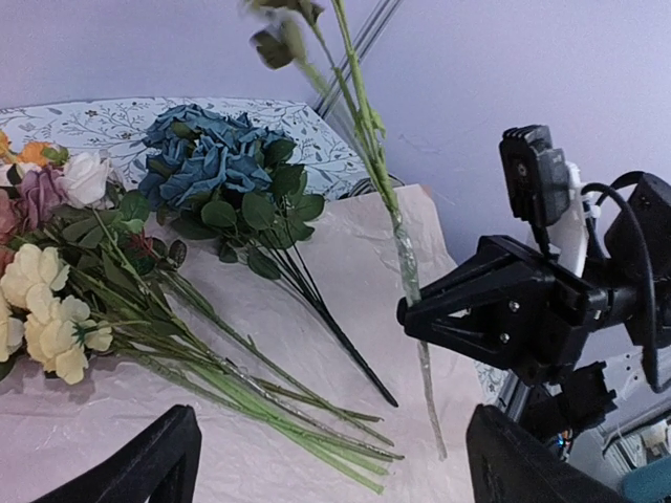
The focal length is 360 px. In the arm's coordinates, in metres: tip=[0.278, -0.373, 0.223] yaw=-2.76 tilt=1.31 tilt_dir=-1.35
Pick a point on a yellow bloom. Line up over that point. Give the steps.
Yellow bloom: at (36, 266)
Spot straight below the gripper: (194, 487)
Offset right in the picture ~ -0.155 m
Offset up in the picture ~ 0.090 m
Picture right, in the arm's axes = (cos(yaw), sin(yaw)) = (cos(-2.76), sin(-2.76)) = (-0.928, -0.372)
Picture up, in the arm's axes = (-sin(yaw), cos(yaw)) = (0.372, -0.928)
Move = offset right * picture right + offset up * picture up = -0.155 * (-0.928, -0.372) + 0.090 * (0.372, -0.928) = (0.177, -0.026) m
Goal = tip + move = (0.278, -0.373) + (0.177, -0.026) = (0.455, -0.399) m
Distance to move = sqrt(0.177**2 + (-0.026)**2) = 0.179 m
Already lined up (within 0.02 m)? 0.179 >= 0.02, so no
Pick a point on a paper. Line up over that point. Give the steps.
Paper: at (61, 429)
Spot straight below the gripper: (194, 487)
Offset right in the picture ~ -0.110 m
Offset up in the picture ~ 0.012 m
Picture right, in the arm's axes = (cos(yaw), sin(yaw)) = (cos(-2.76), sin(-2.76)) = (-0.928, -0.372)
Picture up, in the arm's axes = (-sin(yaw), cos(yaw)) = (0.372, -0.928)
Move = offset right * picture right + offset up * picture up = -0.110 * (-0.928, -0.372) + 0.012 * (0.372, -0.928) = (0.107, 0.030) m
Goal = tip + move = (0.278, -0.373) + (0.107, 0.030) = (0.385, -0.343) m
Distance to move = sqrt(0.107**2 + 0.030**2) = 0.111 m
Already lined up (within 0.02 m)? 0.111 >= 0.02, so no
